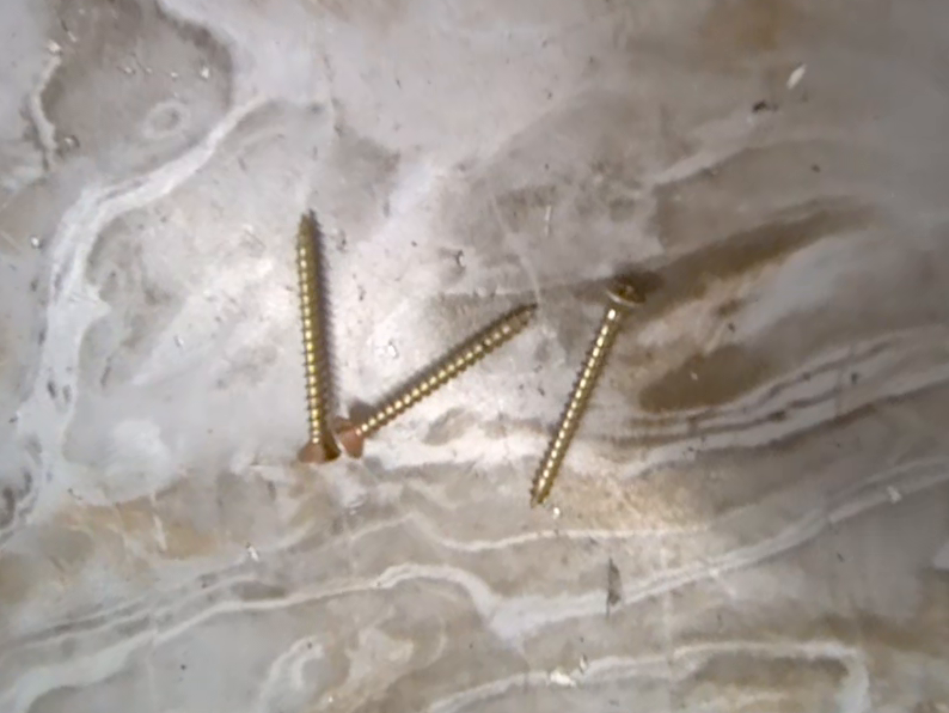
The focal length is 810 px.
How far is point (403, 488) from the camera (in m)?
0.14
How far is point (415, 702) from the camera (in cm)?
15.4
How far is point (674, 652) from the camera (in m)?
0.14
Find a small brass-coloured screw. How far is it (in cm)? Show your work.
Location: (356, 428)
Opposite edges: (341, 446), (523, 305)
Span in pixels = sqrt((523 - 341)^2 + (446 - 305)^2) = 230 px
Physical span ≈ 3.9 cm
Depth = focal length * physical span / span in pixels = 810 * 3.9 / 230 = 13.7 cm
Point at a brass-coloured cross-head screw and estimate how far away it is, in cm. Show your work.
Location: (308, 230)
Opposite edges: (315, 221), (318, 462)
Span in pixels = sqrt((318 - 315)^2 + (462 - 221)^2) = 241 px
Physical span ≈ 3.8 cm
Depth = focal length * physical span / span in pixels = 810 * 3.8 / 241 = 12.8 cm
